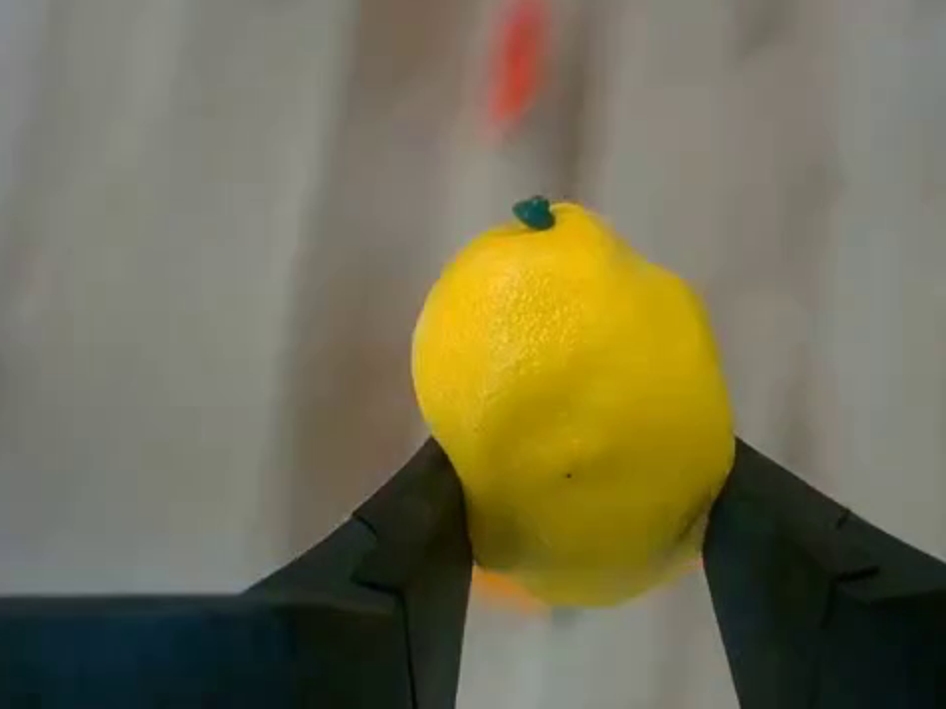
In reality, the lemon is 0.04 m wide.
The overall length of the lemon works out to 0.06 m.
